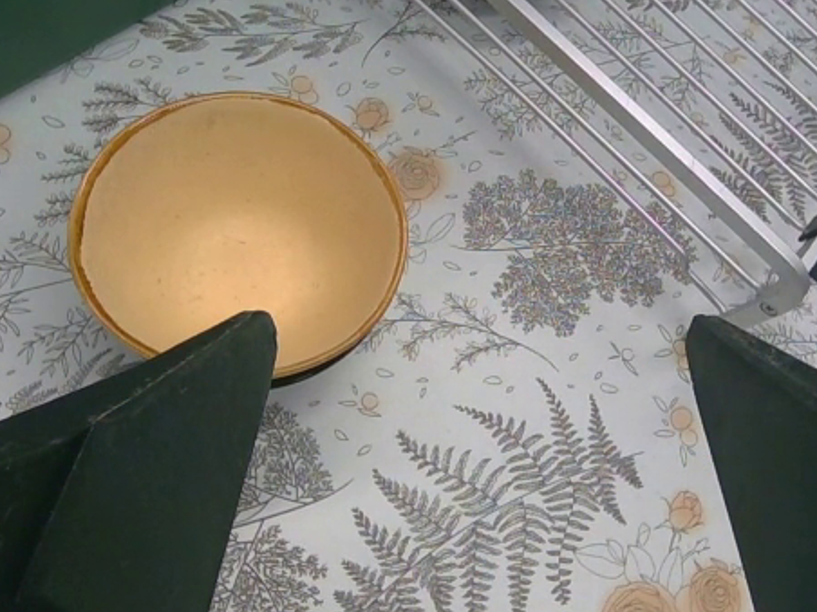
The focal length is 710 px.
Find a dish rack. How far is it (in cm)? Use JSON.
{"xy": [760, 62], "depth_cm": 45.0}
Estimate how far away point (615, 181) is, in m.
0.393
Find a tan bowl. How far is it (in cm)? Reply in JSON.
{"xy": [234, 203], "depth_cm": 29.4}
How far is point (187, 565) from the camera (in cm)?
10.8
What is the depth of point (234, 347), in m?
0.127
